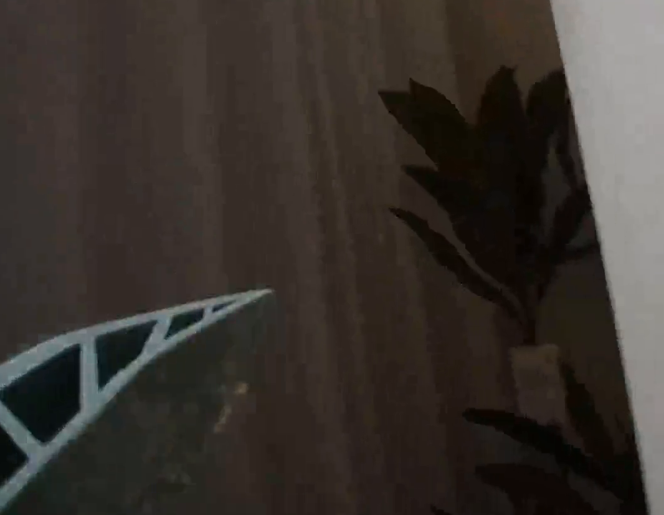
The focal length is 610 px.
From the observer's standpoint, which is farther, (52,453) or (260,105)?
(260,105)

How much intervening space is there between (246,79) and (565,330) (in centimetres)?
77.4

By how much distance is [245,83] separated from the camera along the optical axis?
3.667 ft

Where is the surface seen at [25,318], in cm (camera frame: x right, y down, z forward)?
(-42.8, 9.0, 91.5)

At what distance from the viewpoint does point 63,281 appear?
94.1 centimetres

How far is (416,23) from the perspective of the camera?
4.382 ft

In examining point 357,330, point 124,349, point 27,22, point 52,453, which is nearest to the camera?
point 52,453

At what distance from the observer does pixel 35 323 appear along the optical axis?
919mm

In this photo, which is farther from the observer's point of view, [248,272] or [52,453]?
[248,272]

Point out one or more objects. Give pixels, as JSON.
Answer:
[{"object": "cabinet", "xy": [473, 298]}]

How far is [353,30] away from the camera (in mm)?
1234

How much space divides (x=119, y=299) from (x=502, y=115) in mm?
653

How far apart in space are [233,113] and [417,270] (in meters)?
0.465

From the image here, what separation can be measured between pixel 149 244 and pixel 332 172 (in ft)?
1.138

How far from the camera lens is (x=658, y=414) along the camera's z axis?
491mm

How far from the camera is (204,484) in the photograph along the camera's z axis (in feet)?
3.265

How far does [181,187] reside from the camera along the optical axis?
1038mm

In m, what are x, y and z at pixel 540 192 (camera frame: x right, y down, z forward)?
(0.353, -0.102, 1.011)
